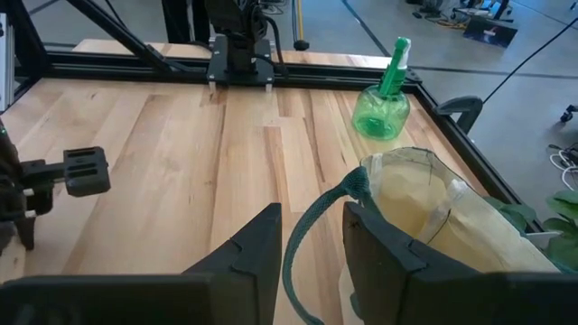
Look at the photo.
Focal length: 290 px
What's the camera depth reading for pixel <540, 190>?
I'd estimate 168.1 centimetres.
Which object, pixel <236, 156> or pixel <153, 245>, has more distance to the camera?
I think pixel <236, 156>.
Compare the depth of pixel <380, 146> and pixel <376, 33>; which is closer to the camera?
It's pixel <380, 146>.
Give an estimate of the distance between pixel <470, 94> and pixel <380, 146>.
I'd say 248.3 centimetres.
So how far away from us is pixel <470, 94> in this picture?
About 245.2 centimetres from the camera.
